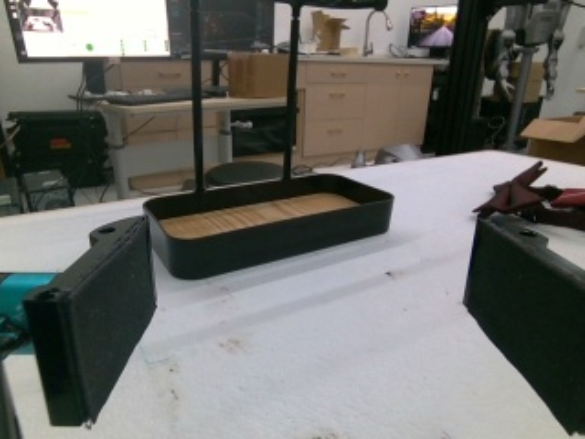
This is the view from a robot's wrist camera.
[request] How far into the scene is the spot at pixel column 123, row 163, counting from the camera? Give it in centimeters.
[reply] 170 cm
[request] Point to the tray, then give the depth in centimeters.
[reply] column 267, row 227, 28 cm
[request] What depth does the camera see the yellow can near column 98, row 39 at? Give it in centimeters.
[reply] No yellow can in view, so I can't say.
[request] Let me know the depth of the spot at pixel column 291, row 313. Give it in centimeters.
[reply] 23 cm
